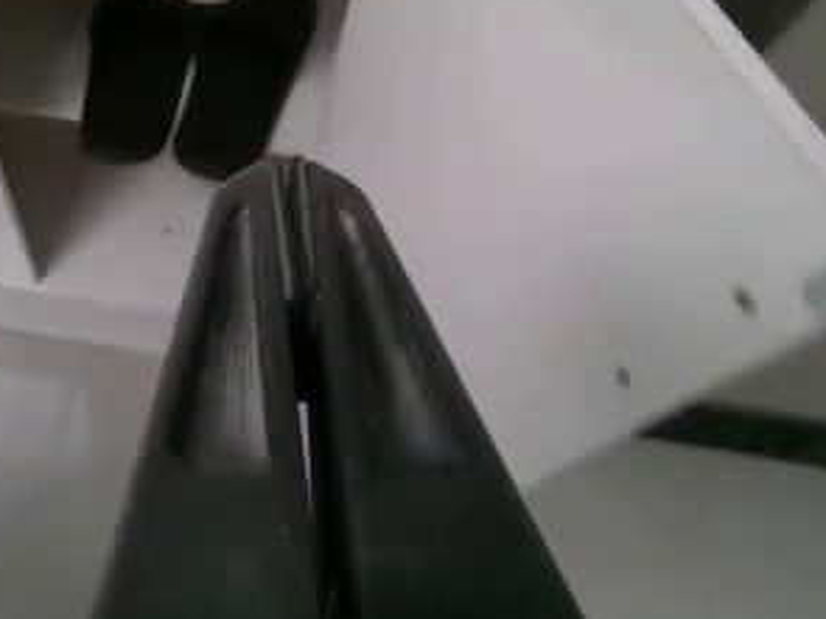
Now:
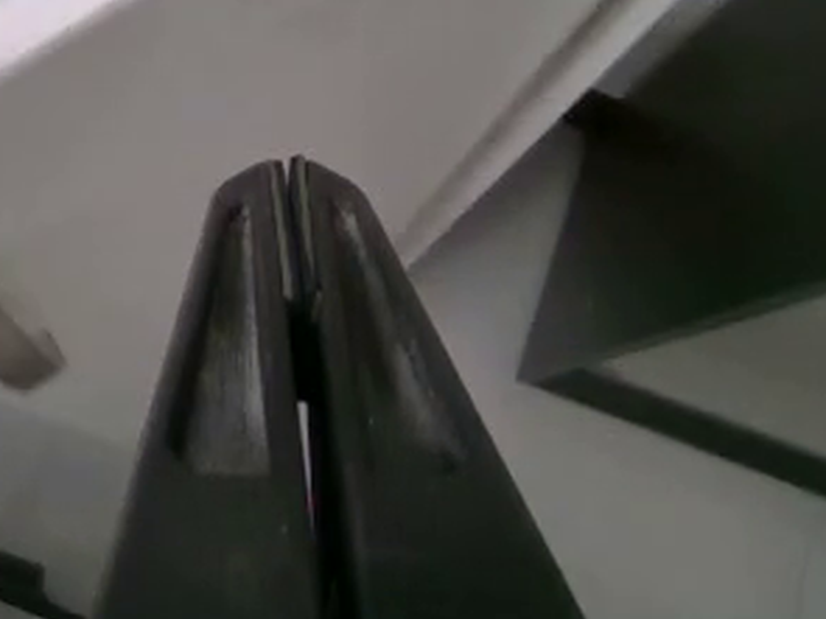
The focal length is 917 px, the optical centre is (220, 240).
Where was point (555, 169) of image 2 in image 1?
hidden
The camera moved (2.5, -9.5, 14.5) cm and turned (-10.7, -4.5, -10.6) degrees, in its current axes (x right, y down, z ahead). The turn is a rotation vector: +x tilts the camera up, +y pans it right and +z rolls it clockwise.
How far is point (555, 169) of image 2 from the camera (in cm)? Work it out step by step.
Match in image 1: hidden, so can't triangulate
Depth by eye ~ 106.5 cm
